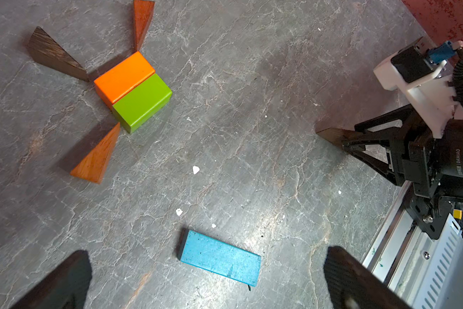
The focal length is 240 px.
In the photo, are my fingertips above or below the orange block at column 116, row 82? below
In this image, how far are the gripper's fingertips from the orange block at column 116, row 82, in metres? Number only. 0.210
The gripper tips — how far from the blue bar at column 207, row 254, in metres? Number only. 0.178
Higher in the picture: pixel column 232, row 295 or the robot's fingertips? the robot's fingertips
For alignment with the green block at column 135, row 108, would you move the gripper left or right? left
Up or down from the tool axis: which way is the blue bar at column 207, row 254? down
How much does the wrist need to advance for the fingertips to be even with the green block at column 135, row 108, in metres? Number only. 0.174
